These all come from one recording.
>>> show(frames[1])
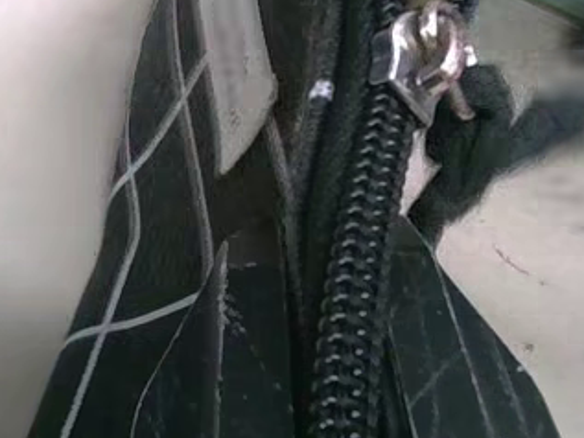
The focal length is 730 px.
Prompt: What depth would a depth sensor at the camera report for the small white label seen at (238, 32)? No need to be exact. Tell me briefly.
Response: Approximately 11 centimetres.

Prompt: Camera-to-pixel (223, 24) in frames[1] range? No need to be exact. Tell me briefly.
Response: Around 12 centimetres.

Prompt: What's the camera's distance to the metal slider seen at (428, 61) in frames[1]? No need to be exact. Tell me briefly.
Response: Close to 7 centimetres.

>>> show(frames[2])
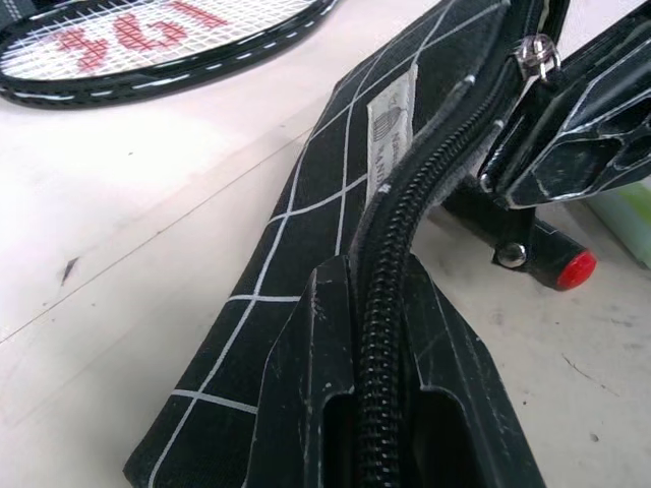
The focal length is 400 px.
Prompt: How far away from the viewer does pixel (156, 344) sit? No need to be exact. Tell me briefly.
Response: Around 15 centimetres.

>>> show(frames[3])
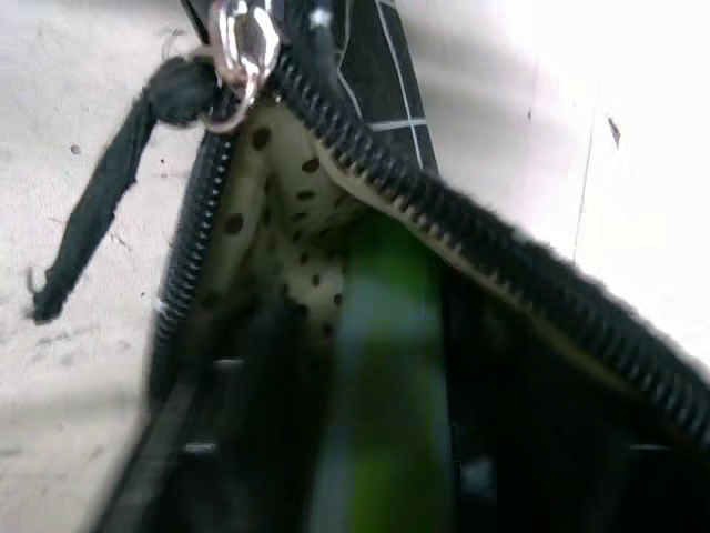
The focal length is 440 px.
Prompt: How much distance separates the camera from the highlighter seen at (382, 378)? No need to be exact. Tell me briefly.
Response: 8 centimetres, roughly.

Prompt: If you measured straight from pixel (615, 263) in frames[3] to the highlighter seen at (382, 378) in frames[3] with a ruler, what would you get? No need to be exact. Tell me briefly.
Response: Close to 18 centimetres.

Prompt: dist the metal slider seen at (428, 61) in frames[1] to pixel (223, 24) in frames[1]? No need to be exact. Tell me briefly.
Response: About 5 centimetres.

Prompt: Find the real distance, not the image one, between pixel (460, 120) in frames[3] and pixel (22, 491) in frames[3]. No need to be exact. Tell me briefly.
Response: Looks like 19 centimetres.

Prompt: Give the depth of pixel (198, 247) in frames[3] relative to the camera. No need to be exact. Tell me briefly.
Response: I'd estimate 7 centimetres.

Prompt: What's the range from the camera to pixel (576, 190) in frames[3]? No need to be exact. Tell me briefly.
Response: 20 centimetres or so.

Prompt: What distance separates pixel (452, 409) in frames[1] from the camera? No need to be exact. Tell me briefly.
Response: The camera is 6 centimetres from pixel (452, 409) in frames[1].

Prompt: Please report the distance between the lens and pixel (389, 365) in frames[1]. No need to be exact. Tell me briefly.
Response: About 7 centimetres from the camera.

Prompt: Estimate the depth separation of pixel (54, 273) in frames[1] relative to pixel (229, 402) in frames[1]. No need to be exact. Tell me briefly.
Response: Approximately 11 centimetres.

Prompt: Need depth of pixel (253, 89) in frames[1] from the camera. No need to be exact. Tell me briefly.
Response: Roughly 10 centimetres.

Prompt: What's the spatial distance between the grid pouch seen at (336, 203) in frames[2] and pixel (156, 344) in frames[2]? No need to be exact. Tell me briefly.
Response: Roughly 9 centimetres in a straight line.

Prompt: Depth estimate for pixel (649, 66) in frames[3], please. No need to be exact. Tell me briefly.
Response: It's 22 centimetres away.

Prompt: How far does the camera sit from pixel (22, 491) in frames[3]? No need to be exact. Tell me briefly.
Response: The camera is 12 centimetres from pixel (22, 491) in frames[3].

